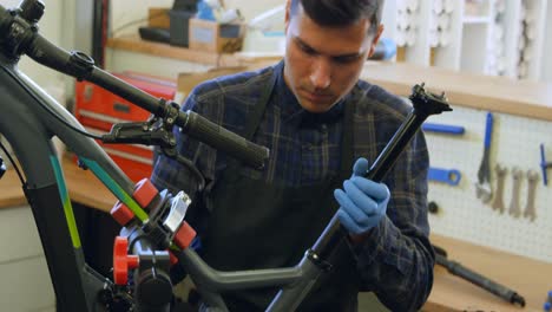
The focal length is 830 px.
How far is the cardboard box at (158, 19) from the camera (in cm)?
298.2
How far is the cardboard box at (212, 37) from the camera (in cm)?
266.6
